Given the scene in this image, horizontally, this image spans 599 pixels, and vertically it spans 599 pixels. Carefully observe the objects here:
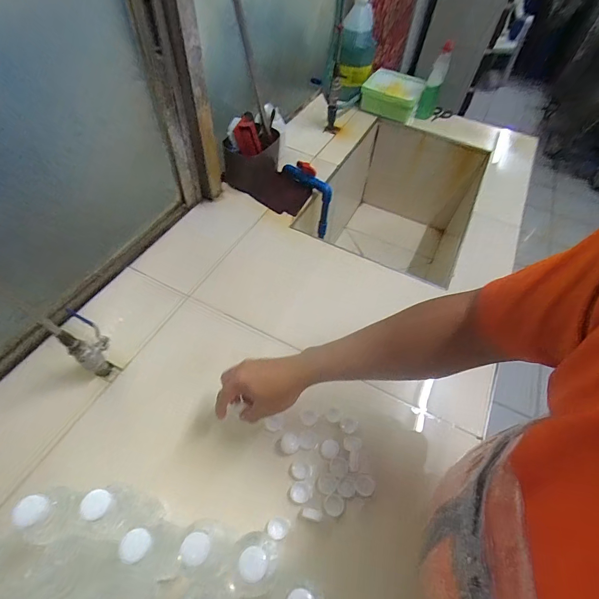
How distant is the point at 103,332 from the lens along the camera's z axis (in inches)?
29.38

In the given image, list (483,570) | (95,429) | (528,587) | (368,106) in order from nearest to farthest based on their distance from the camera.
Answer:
(528,587) < (483,570) < (95,429) < (368,106)

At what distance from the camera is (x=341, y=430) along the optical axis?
57.9 cm

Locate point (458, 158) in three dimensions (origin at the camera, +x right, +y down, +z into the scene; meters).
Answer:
(0.653, -0.577, 1.430)

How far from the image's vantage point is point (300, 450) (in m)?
0.556

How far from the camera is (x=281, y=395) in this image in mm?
464

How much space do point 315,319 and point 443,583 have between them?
589mm

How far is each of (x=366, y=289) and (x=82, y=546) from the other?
669 millimetres

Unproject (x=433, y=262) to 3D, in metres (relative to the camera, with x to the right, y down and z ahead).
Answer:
(0.539, -0.147, 1.397)

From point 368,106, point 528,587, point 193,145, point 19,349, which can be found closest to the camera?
point 528,587

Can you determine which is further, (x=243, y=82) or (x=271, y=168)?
(x=271, y=168)

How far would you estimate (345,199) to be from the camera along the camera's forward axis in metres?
1.610

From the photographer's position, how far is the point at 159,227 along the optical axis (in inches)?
35.04

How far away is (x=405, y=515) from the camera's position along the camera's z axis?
611 mm

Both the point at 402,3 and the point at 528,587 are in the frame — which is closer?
the point at 528,587

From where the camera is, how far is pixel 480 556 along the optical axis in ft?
0.927

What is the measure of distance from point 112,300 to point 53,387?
216mm

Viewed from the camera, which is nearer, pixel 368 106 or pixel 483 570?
pixel 483 570

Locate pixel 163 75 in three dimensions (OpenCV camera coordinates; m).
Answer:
(-0.255, -0.423, 0.657)

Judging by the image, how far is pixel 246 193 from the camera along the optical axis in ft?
3.130

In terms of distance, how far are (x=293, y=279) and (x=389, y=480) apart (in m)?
0.473

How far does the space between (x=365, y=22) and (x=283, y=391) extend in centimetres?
140.8

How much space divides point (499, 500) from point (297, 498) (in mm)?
302
